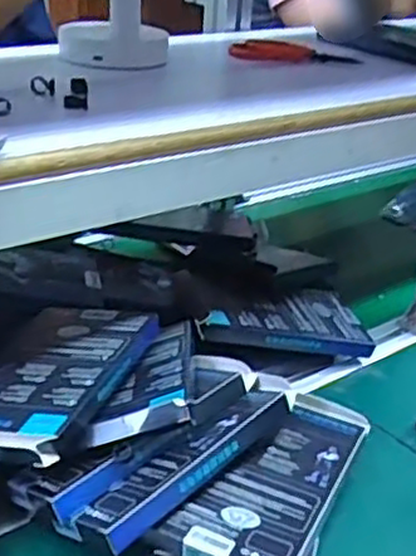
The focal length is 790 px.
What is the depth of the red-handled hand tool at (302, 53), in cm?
79.6
